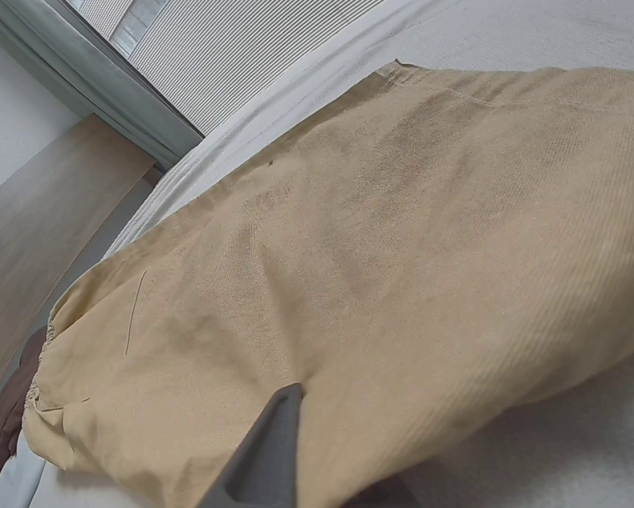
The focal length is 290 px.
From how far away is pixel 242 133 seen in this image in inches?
18.80

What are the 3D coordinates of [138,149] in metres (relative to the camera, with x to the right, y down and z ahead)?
(-0.827, -0.473, 1.176)

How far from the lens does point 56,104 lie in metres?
0.963

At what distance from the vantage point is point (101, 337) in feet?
0.611

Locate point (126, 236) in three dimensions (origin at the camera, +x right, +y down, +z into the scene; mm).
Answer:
(-576, -46, 790)

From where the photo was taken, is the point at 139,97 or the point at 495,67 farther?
the point at 139,97

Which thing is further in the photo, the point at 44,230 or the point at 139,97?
the point at 139,97

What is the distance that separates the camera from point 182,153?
1197 mm

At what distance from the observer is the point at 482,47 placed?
0.482ft

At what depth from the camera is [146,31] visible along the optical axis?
907mm

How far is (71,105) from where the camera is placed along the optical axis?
39.44 inches

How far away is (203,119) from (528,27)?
131.3cm

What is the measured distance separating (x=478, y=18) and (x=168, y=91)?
4.341 feet

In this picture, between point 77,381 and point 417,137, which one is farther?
point 77,381

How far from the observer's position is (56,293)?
76.0 centimetres

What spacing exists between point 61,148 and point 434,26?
133.9 centimetres

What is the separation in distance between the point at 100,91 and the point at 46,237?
2.126 feet

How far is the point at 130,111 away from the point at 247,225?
50.24 inches

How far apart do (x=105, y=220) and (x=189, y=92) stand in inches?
25.21

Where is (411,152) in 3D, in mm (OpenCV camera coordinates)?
(39, -41, 115)

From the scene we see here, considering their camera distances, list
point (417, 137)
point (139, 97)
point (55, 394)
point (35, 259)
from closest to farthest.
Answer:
point (417, 137) → point (55, 394) → point (35, 259) → point (139, 97)

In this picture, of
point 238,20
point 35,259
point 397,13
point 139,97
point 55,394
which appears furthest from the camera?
point 139,97

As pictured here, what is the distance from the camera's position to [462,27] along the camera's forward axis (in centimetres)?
18.5
